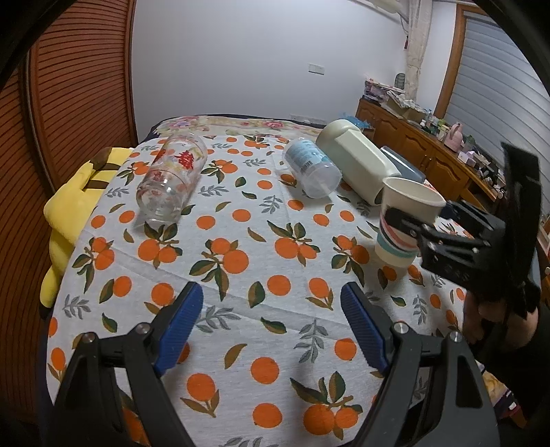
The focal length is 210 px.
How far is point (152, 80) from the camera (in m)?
1.401
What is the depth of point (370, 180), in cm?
26.2
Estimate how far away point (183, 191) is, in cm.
20.3
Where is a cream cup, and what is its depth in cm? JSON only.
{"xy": [354, 161], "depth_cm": 27.6}
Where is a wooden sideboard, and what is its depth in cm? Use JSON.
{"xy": [429, 151], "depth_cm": 120.6}
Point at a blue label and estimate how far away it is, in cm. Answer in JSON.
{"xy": [306, 154], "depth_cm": 26.4}
